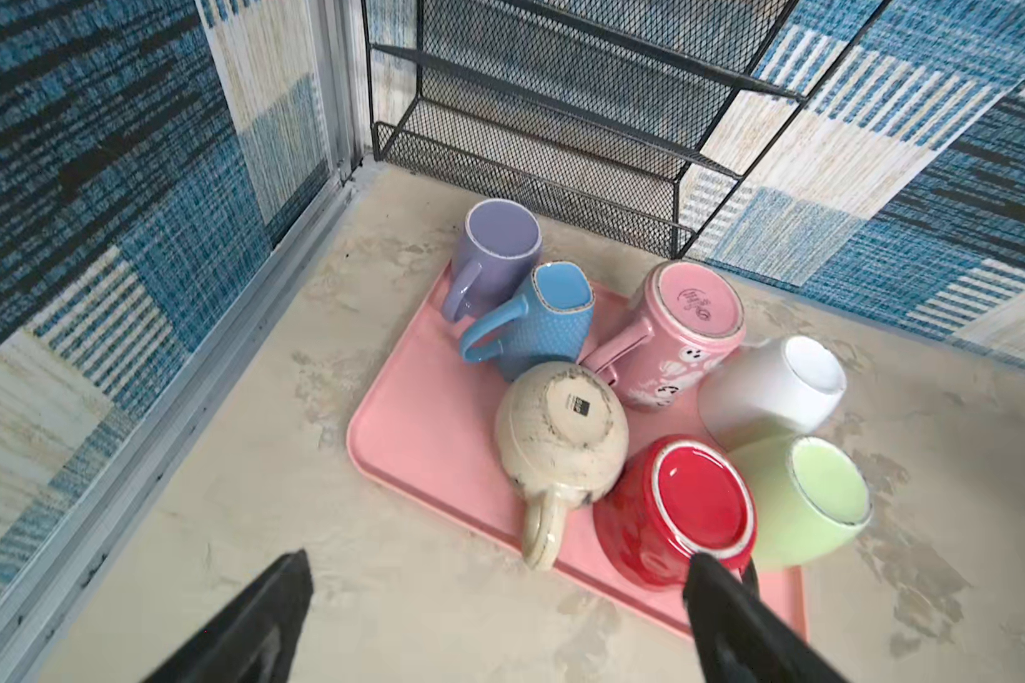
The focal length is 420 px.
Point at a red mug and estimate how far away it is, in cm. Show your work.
Pixel: (678, 507)
Opposite edges: (595, 528), (749, 494)
Apparent span = sqrt((749 - 595)^2 + (528 - 494)^2) = 158 px
Physical span ≈ 11.3 cm
Depth = focal length * physical span / apparent span = 420 * 11.3 / 158 = 30.0 cm
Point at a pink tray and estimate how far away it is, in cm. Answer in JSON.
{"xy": [419, 444], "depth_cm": 35.3}
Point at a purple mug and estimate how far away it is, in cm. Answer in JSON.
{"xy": [498, 250], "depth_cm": 39.3}
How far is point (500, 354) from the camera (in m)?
0.381
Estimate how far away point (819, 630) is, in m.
0.327
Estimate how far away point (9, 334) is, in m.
0.251
